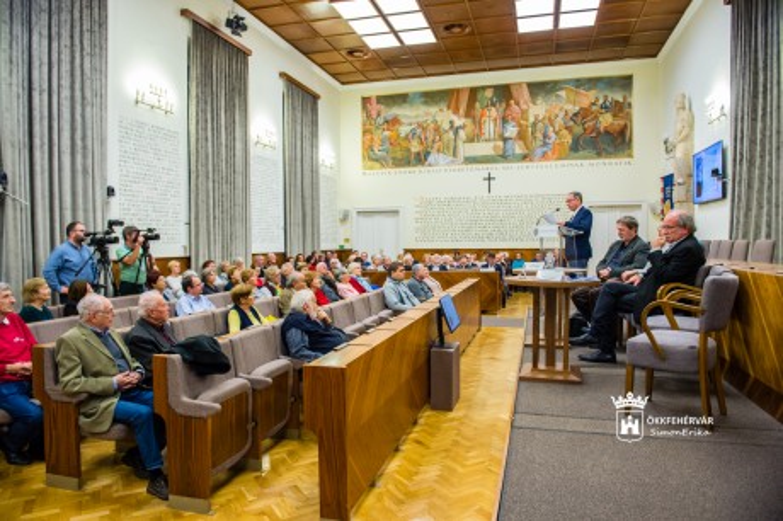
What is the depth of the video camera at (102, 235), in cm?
528.9
